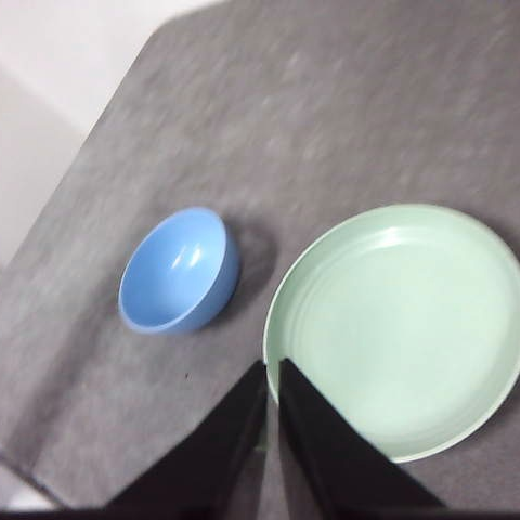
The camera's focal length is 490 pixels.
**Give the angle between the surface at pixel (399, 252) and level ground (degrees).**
10

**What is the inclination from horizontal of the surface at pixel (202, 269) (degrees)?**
22

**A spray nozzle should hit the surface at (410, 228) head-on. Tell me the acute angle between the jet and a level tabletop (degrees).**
51

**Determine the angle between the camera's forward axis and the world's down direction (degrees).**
46

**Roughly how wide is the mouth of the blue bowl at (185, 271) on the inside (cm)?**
13.1

